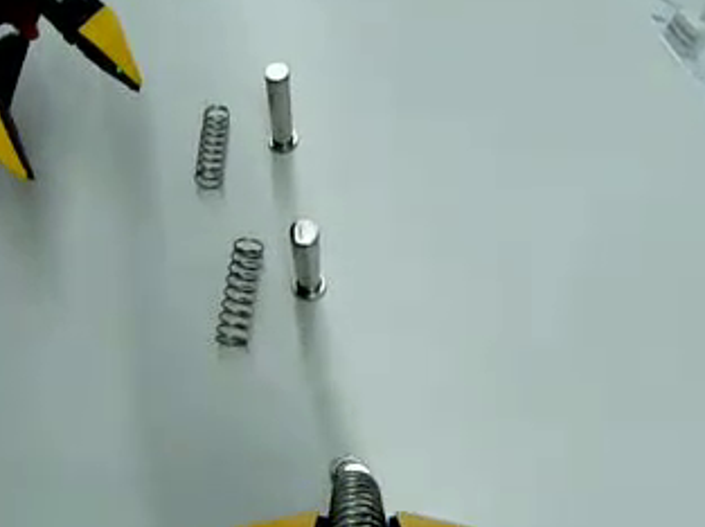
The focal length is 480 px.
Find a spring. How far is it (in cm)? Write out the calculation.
Pixel: (248, 253)
Endpoints: (230, 344), (251, 240)
Size in pixels = √((251 − 230)² + (344 − 240)²) = 106 px
Physical size ≈ 5.4 cm
Distance = focal length × physical size ÷ size in pixels = 480 × 5.4 ÷ 106 = 24.5 cm
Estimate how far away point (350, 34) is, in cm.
30.0
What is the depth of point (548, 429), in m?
0.215
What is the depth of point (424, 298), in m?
0.235
